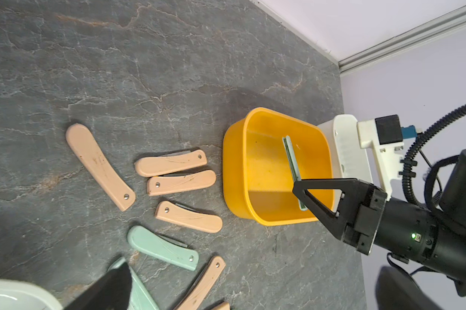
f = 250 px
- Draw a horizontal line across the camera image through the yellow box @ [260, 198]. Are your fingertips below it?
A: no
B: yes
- B
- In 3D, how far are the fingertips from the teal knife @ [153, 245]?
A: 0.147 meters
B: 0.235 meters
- B
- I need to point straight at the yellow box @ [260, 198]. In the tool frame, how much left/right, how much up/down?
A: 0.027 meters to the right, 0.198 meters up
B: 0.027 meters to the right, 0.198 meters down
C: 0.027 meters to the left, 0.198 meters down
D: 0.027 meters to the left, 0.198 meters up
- B
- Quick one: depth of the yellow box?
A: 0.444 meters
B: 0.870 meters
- A
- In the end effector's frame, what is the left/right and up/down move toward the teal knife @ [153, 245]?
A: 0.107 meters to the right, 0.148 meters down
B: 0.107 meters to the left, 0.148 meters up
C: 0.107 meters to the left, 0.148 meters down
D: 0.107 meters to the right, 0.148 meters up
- C
